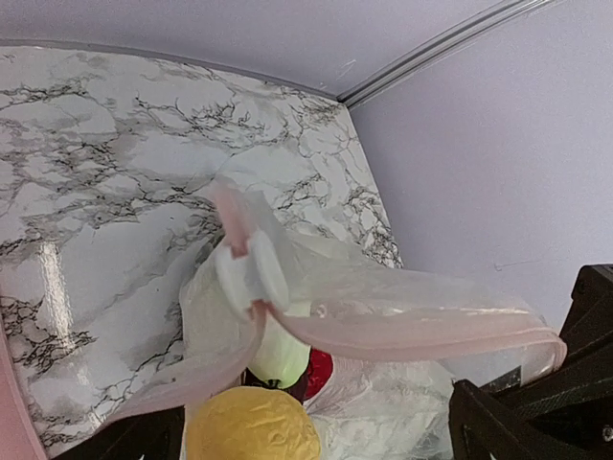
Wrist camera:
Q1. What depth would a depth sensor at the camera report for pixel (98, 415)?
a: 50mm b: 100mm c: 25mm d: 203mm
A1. d

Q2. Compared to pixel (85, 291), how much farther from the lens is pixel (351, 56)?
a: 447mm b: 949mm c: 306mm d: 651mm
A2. c

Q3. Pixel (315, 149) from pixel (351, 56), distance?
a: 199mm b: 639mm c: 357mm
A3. a

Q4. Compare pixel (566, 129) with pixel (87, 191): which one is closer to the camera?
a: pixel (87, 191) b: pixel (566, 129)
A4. a

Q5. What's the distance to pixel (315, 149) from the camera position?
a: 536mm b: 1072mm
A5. a

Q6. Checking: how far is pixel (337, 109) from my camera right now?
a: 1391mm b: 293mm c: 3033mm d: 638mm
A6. d

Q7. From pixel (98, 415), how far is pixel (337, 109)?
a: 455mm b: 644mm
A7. b

